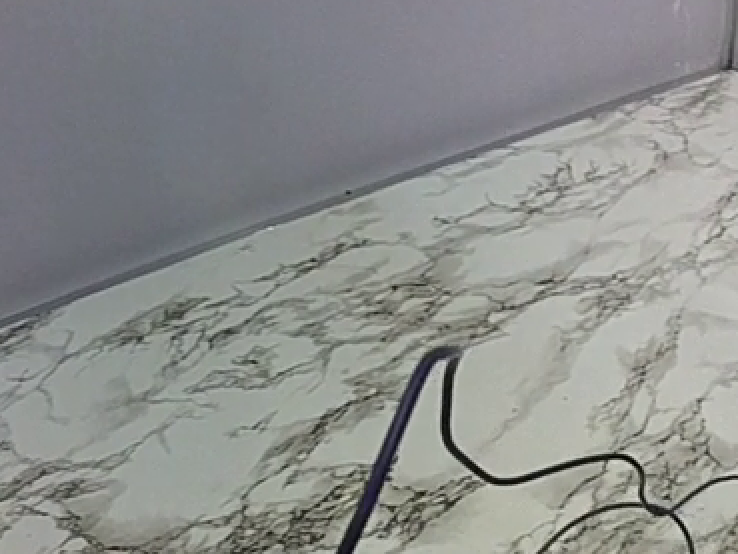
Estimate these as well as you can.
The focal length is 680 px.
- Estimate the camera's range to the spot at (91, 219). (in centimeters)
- Somewhere near 56.2 cm.
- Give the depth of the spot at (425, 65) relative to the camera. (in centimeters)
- It's about 60.7 cm away.
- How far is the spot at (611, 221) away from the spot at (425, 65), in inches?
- roughly 8.8 in
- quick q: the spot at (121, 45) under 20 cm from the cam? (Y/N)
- N.
